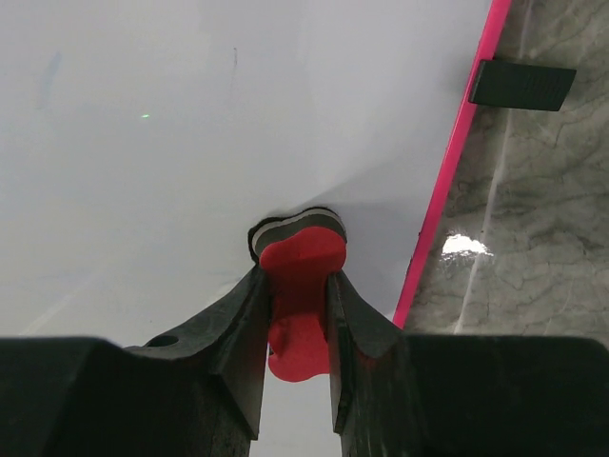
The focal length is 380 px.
Locate a small red eraser and estimate the distance from the camera (cm).
x=304, y=255, 12.8 centimeters
Find the depth of pixel x=105, y=117. Use cm.
Maybe 12.0 centimeters.
